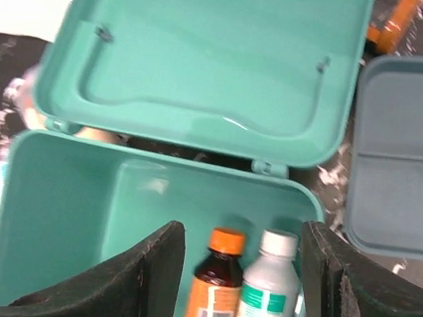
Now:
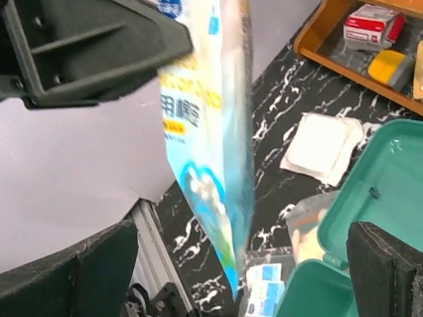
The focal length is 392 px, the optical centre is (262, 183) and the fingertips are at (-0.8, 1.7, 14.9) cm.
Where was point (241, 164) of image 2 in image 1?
out of view
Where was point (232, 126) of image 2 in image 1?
out of view
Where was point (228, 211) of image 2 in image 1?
out of view
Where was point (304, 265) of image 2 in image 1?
[26, 140]
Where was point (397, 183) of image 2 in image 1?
[131, 18]
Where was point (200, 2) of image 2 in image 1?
out of view
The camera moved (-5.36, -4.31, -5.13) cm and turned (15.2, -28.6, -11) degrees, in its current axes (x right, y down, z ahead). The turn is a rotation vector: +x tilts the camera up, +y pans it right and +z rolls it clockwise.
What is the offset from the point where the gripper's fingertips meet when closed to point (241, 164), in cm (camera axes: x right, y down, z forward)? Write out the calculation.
Match in image 1: out of view, so can't triangulate
Depth: about 16.3 cm
Right of the camera = (x - centre x) * depth / focal length = (241 - 262) * 16.3 / 392 = -0.9 cm
Down from the camera = (y - centre y) * depth / focal length = (164 - 183) * 16.3 / 392 = -0.8 cm
Offset = (right, down, depth) - fingertips = (-0.9, -0.8, 16.3) - (-0.8, 1.7, 14.9) = (-0.1, -2.5, 1.4) cm
Between the fingers? no
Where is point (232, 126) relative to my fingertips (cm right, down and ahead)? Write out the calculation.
Match in image 1: out of view, so can't triangulate
Depth: about 15.6 cm
Right of the camera = (x - centre x) * depth / focal length = (232 - 262) * 15.6 / 392 = -1.2 cm
Down from the camera = (y - centre y) * depth / focal length = (126 - 183) * 15.6 / 392 = -2.3 cm
Offset = (right, down, depth) - fingertips = (-1.2, -2.3, 15.6) - (-0.8, 1.7, 14.9) = (-0.4, -4.0, 0.7) cm
Between the fingers? no
